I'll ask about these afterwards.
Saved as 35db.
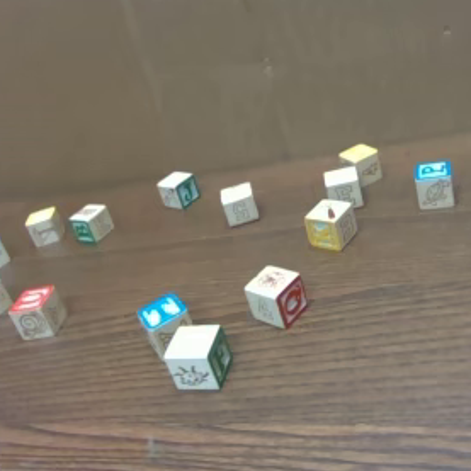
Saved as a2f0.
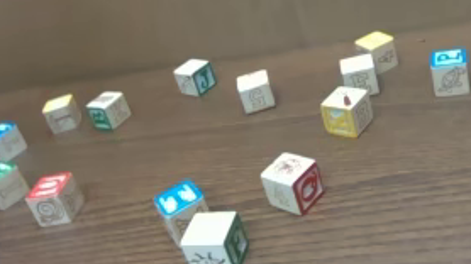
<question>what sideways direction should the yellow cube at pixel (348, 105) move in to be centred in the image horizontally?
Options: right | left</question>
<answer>left</answer>
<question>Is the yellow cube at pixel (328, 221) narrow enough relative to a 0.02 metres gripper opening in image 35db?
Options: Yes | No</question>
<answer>No</answer>
